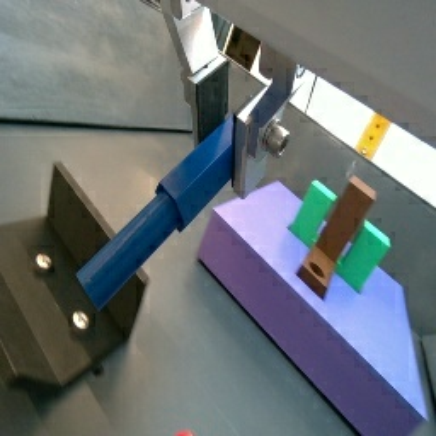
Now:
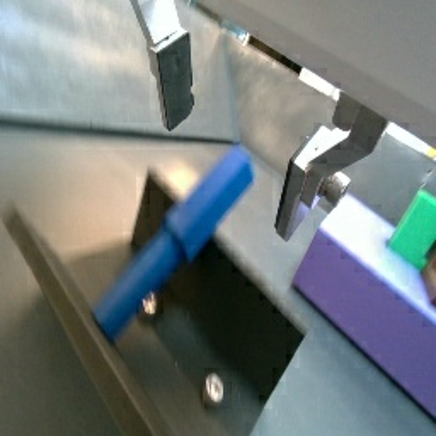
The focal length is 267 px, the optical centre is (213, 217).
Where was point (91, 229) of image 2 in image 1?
[13, 206]
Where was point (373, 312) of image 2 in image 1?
[252, 278]
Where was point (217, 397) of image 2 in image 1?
[82, 325]
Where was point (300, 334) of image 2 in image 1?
[141, 281]
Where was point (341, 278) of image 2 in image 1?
[230, 251]
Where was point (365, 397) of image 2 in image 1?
[231, 342]
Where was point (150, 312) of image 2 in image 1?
[44, 267]
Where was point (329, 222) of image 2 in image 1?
[229, 205]
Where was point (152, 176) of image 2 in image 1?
[56, 166]
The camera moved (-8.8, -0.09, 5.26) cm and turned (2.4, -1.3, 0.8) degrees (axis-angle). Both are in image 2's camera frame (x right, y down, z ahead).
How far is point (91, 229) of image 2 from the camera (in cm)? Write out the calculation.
Same point in image 1: (13, 206)
Lens distortion: small
Without the rotation = (13, 206) rotated by (-2.4, 1.3, -0.8) degrees = (22, 220)
Shift in x = 22 - 91 = -69 px
Pixels from centre = 22 - 213 = -191 px
Depth = (focal length · move right - pixels from centre · move ahead) / shift = (267 · (-8.8) - (-191) · 5.26) / (-69) = (-2349.6 - (-1004.66)) / (-69) = -1344.94 / (-69) = 19.5 cm
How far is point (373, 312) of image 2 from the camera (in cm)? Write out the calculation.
Same point in image 1: (252, 278)
Lens distortion: small, but non-square pixels can throw off triangulation
Depth by eye ≈ 22.2 cm
